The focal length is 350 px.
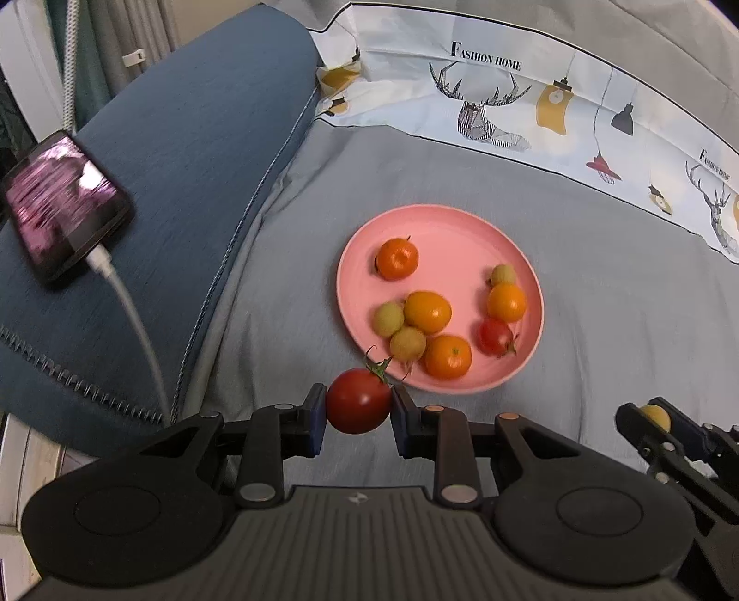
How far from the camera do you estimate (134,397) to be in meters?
0.178

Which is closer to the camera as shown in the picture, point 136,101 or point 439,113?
point 136,101

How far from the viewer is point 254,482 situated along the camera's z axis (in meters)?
0.063

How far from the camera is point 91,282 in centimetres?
15.7

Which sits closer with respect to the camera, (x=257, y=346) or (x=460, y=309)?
(x=257, y=346)

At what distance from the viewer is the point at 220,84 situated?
0.889 feet

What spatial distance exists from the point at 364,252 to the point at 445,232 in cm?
9.3

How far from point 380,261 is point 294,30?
0.386 metres

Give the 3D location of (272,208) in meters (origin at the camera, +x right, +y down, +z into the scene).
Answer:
(-0.099, -0.111, 0.362)

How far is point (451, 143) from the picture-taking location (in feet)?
1.487

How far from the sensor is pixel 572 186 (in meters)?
0.431

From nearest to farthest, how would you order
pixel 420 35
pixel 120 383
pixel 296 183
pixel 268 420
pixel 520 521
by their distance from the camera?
pixel 520 521, pixel 268 420, pixel 120 383, pixel 296 183, pixel 420 35

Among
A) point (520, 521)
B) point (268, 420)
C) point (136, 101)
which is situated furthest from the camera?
point (136, 101)

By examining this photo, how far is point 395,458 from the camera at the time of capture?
0.255m

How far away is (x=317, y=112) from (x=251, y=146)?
22.1 centimetres

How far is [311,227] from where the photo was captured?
35.2 cm

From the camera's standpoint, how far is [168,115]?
0.227 meters

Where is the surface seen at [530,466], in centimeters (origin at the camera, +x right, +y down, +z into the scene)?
(3.8, 3.6, 6.5)

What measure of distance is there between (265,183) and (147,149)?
0.552 feet

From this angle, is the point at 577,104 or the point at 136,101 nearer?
the point at 136,101

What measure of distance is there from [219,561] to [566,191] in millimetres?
547

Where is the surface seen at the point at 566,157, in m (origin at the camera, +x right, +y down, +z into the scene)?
(0.343, -0.252, 0.462)

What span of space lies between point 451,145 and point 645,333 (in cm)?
37.0
